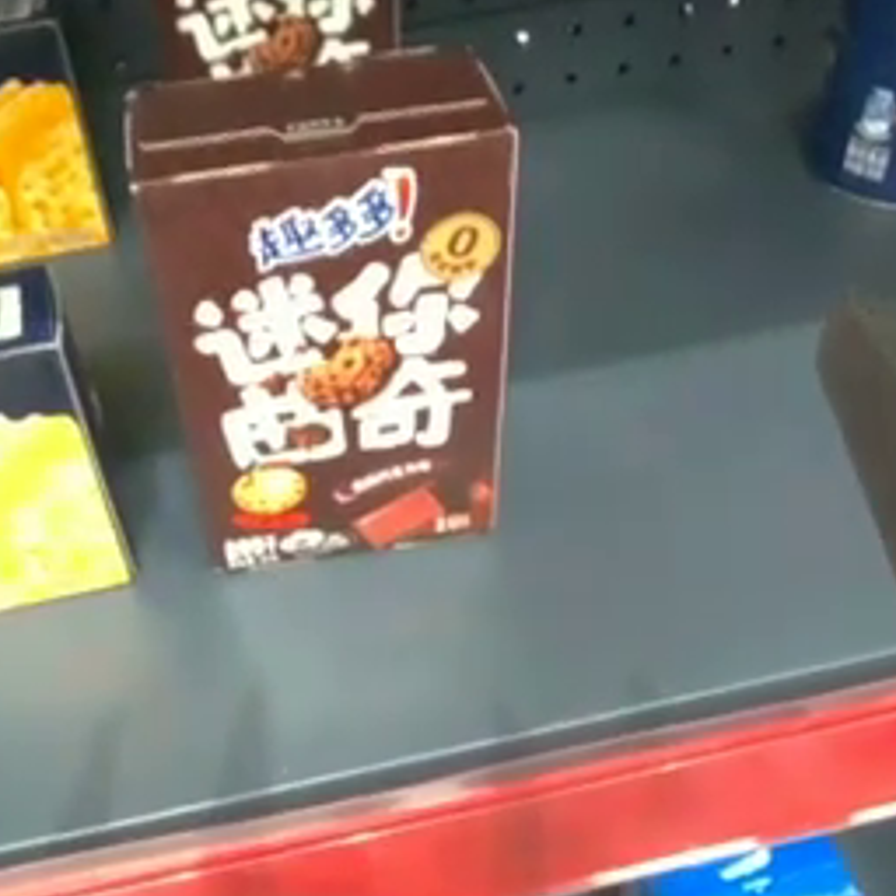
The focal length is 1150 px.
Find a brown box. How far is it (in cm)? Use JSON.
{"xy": [327, 176], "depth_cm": 26.7}
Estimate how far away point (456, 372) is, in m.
0.320
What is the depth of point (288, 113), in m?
0.278
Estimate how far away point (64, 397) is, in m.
0.305
